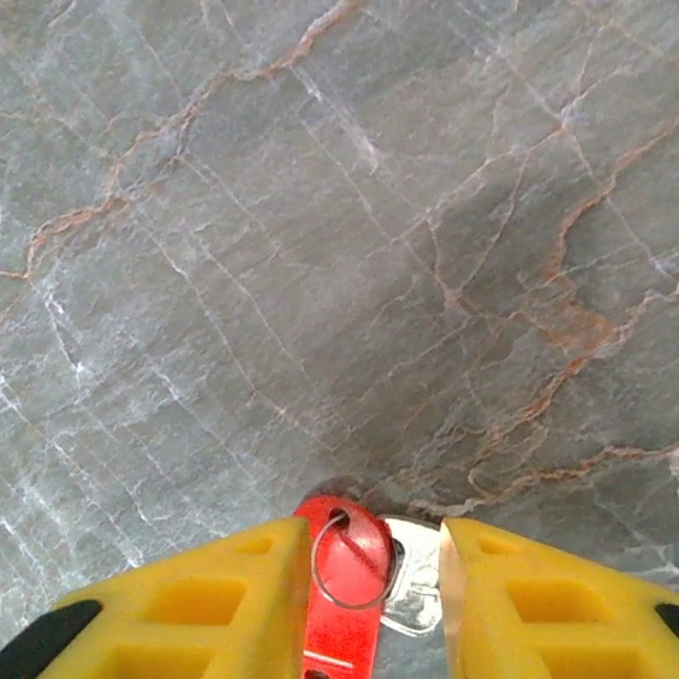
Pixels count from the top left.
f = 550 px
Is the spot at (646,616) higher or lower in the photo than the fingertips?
lower
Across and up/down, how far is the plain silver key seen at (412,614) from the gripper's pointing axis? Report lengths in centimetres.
right: 0.7; down: 2.7
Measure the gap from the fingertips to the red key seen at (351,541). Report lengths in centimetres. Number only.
1.6
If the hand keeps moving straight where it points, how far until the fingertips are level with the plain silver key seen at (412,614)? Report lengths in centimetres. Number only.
0.6
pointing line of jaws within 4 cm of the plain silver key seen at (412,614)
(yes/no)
yes
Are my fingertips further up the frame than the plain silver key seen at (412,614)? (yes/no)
yes
